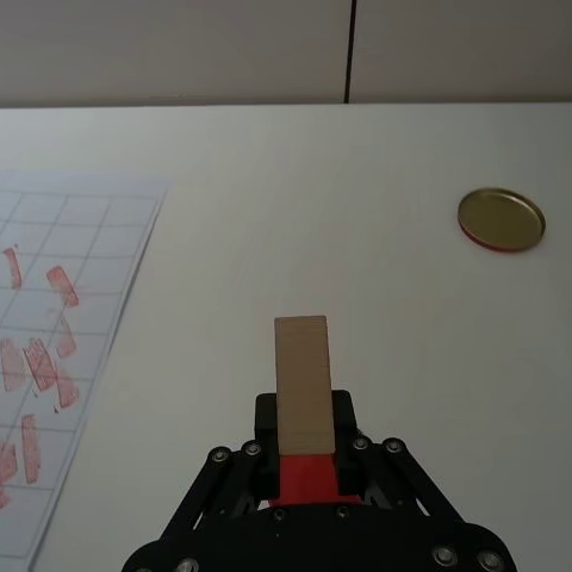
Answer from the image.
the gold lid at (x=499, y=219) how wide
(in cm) 6.3 centimetres
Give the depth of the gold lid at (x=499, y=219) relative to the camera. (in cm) 34.3 centimetres
